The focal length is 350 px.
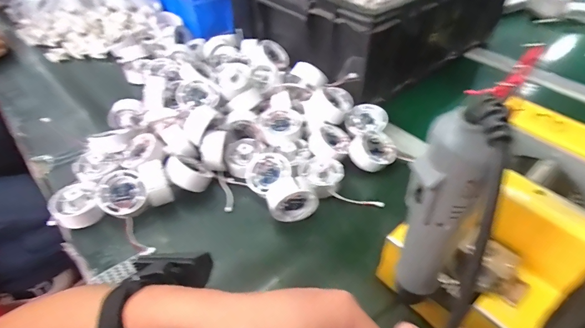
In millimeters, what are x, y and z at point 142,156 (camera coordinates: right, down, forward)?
(-198, -10, 462)

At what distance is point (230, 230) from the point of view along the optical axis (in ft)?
1.396

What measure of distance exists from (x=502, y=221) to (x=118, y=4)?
0.956m

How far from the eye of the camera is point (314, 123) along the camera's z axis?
1.625 feet

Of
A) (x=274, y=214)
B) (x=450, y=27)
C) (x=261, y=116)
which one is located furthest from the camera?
(x=450, y=27)

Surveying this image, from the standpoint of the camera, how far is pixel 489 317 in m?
0.265

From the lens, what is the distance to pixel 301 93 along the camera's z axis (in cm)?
57.2

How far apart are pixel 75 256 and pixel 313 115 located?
341 mm

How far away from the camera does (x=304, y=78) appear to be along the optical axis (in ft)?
1.834

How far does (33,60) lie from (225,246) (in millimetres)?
720

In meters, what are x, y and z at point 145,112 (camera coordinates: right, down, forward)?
(-0.211, -0.075, 0.503)

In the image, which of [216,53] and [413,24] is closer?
[413,24]

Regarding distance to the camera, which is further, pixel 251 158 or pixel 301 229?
pixel 251 158

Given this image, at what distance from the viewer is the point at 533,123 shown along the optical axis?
305mm

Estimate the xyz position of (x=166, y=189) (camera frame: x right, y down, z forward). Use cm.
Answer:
(-15.4, 3.1, 42.7)

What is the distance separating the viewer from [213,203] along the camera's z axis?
0.436 m

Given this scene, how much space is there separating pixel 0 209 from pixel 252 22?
2.227 feet

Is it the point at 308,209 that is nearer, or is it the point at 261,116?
the point at 308,209

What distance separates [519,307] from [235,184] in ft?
1.079

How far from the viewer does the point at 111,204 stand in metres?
0.416

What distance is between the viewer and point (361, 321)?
21.9cm

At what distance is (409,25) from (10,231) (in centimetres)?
90.4

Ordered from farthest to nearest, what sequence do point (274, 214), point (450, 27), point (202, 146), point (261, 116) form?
1. point (450, 27)
2. point (261, 116)
3. point (202, 146)
4. point (274, 214)
